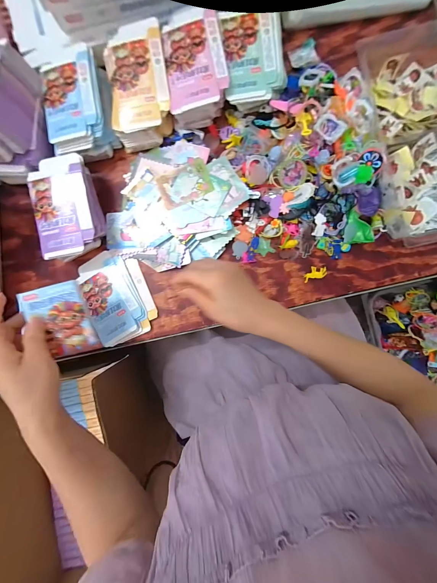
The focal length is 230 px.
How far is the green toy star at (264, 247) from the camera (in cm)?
40.4
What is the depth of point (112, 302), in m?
0.399
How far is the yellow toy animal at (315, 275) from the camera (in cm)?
40.2
